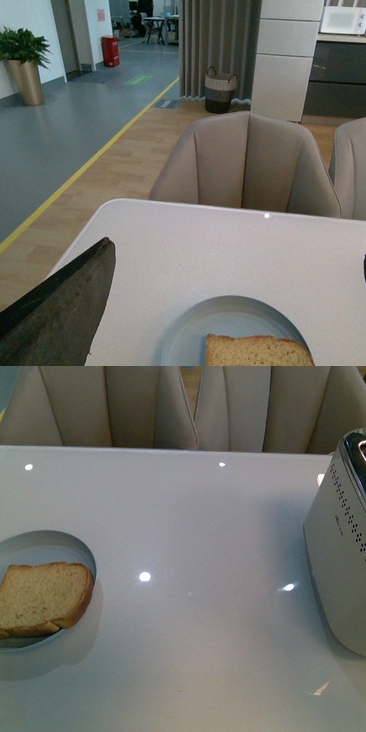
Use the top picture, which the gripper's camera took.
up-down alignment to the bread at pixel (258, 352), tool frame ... 31.6 cm down
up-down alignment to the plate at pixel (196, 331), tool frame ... 34.1 cm down
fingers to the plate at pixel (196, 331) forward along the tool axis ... 20.4 cm
